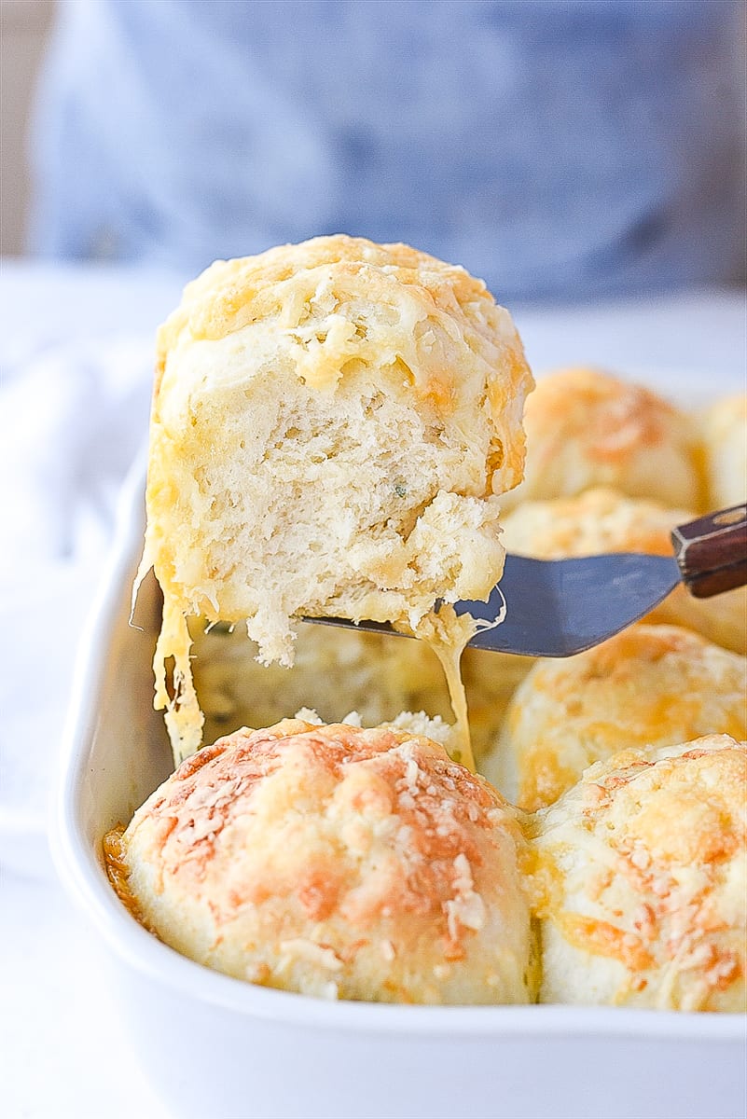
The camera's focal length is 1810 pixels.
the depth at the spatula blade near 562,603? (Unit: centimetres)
35.9 cm.
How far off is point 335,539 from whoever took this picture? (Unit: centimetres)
31.3 cm.
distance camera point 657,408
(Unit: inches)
17.2 in.
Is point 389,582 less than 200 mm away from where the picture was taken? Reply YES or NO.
NO.
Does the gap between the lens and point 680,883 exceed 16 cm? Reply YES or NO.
YES.
